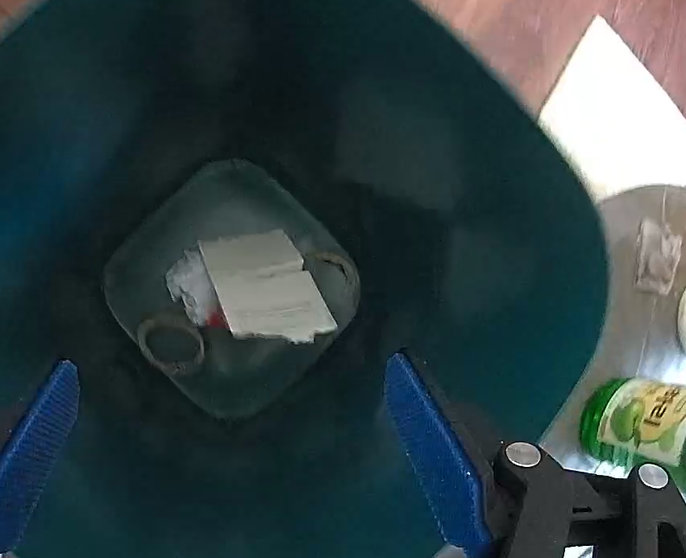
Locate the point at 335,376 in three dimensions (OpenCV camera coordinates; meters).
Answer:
(-0.004, 0.074, 0.376)

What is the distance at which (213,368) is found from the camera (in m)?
0.39

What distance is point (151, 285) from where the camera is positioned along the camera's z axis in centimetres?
38.3

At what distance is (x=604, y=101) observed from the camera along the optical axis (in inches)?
19.65

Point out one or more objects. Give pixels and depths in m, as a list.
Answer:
- dark green trash bin [39, 181]: 0.203 m
- white cardboard box [268, 285]: 0.363 m

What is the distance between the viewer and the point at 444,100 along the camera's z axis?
0.18 meters

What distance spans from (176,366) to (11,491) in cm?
32.7

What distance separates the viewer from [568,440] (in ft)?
1.05

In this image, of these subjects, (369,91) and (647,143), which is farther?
(647,143)

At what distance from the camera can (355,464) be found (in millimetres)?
237

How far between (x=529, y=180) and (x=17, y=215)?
0.23 metres

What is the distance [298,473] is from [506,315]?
0.14 m

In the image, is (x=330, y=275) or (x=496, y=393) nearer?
(x=496, y=393)

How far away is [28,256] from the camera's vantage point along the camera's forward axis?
0.790 ft

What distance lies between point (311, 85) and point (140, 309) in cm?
24.1

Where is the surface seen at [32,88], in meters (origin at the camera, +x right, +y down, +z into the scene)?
(-0.115, -0.072, 0.150)

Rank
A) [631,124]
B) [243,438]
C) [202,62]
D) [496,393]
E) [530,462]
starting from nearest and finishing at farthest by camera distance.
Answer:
[530,462]
[496,393]
[202,62]
[243,438]
[631,124]

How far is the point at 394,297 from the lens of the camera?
34.9 cm
